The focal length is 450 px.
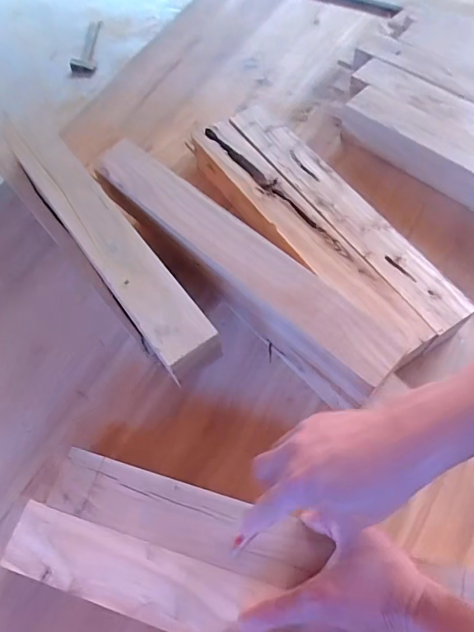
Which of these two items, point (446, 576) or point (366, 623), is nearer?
point (366, 623)

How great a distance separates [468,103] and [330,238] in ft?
0.96

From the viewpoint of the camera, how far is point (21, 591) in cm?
45.3

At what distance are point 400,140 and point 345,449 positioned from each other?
476 mm

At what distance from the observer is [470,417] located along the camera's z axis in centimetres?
29.6

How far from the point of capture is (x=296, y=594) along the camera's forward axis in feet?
1.20

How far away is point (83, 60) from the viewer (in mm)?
1555

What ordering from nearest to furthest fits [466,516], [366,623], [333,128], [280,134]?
[366,623] → [466,516] → [280,134] → [333,128]

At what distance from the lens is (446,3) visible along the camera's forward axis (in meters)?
0.80

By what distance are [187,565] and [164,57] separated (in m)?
0.83

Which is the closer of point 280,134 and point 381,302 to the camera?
point 381,302

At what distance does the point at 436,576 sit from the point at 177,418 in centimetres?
29.2

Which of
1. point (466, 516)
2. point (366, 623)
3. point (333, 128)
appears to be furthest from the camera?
point (333, 128)

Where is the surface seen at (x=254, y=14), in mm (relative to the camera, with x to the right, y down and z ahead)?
(31, -538, 796)

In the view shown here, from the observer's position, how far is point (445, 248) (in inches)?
24.06

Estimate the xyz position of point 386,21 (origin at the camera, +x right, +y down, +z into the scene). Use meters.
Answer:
(0.249, -0.490, 0.742)

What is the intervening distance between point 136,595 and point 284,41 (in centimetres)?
82.6

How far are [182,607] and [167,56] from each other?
86.5 centimetres

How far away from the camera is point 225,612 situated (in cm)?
38.3

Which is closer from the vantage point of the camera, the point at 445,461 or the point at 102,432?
the point at 445,461

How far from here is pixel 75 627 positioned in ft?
1.43

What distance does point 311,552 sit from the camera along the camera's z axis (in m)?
0.40

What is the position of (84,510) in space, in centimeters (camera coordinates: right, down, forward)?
(-14.6, 18.6, 42.9)
